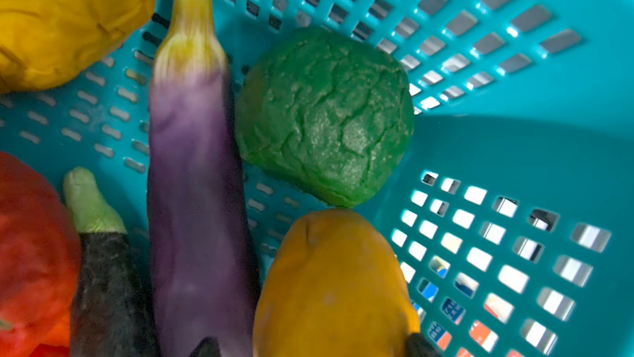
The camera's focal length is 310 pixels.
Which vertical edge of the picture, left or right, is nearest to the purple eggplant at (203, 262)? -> left
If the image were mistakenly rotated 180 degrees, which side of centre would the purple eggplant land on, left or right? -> right
